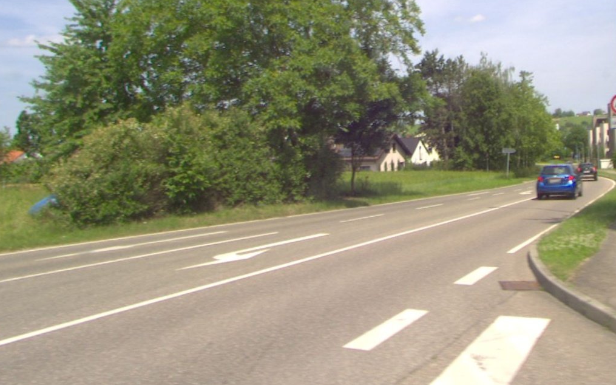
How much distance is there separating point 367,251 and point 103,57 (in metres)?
19.1

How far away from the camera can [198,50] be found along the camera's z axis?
70.5ft

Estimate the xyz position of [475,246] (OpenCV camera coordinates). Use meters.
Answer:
(3.21, 1.00, 11.19)

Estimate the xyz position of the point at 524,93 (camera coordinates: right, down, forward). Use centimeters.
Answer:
(2667, -1170, 7030)

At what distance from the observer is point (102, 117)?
2530 cm

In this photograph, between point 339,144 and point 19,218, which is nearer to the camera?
point 19,218

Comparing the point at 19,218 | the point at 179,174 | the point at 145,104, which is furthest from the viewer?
the point at 145,104

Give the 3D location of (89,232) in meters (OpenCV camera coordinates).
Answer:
(-4.90, 0.85, 14.34)

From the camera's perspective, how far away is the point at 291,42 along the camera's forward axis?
24.1 metres

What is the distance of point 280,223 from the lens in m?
17.1

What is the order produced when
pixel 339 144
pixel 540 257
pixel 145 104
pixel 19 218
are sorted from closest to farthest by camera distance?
pixel 540 257 < pixel 19 218 < pixel 145 104 < pixel 339 144

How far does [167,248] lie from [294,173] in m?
10.6

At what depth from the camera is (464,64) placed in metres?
72.3

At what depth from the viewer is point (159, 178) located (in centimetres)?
1686

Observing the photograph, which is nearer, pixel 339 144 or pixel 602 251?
pixel 602 251

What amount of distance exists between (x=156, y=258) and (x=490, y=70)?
209ft

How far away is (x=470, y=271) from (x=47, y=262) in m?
6.87

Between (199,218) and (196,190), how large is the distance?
81 cm

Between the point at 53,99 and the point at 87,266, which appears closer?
the point at 87,266

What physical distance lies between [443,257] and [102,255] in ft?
19.7

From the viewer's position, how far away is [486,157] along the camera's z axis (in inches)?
2596

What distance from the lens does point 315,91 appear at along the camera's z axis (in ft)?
68.8

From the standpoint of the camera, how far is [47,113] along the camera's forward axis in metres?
24.7
